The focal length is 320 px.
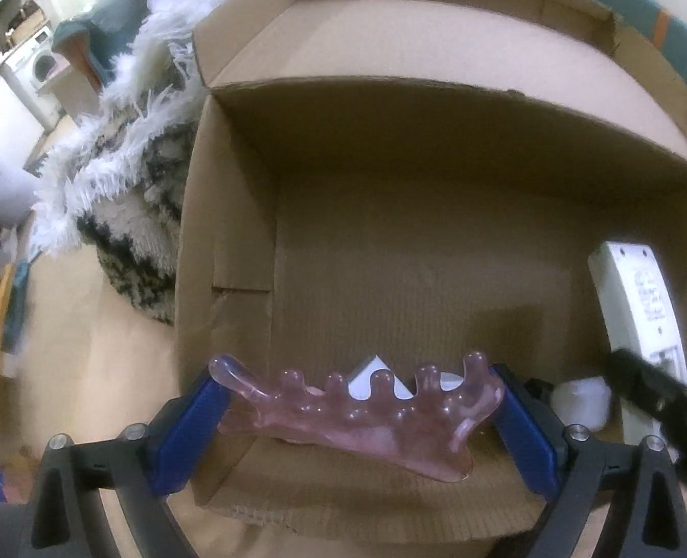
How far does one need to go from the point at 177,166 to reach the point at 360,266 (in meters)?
0.14

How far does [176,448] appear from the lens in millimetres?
67

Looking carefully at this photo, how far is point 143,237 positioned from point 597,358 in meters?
0.34

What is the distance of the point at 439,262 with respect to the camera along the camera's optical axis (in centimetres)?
19.7

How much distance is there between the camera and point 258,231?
6.96 inches

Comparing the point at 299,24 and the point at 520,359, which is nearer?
the point at 299,24

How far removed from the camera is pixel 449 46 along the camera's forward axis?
114 mm

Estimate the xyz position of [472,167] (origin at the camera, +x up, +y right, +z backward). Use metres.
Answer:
(0.066, 0.076, -0.168)

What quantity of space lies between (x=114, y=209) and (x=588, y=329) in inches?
14.16

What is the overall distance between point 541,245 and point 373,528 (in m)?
0.20

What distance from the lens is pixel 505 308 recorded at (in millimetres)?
190

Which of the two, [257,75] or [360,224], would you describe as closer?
[257,75]

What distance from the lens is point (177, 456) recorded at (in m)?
0.07

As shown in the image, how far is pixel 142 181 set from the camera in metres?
0.17

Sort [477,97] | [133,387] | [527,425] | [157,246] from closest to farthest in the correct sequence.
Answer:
1. [527,425]
2. [477,97]
3. [157,246]
4. [133,387]

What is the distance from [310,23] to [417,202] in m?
0.13

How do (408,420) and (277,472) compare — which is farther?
(277,472)

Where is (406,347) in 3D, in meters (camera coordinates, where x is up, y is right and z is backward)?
(-0.044, 0.040, -0.196)

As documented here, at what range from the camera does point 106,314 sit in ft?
0.81

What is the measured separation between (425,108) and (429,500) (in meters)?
0.18

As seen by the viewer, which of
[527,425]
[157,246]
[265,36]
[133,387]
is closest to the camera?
[527,425]

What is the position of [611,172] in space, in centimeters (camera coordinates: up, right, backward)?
(6.2, 15.6, -12.7)

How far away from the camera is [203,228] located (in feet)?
0.39
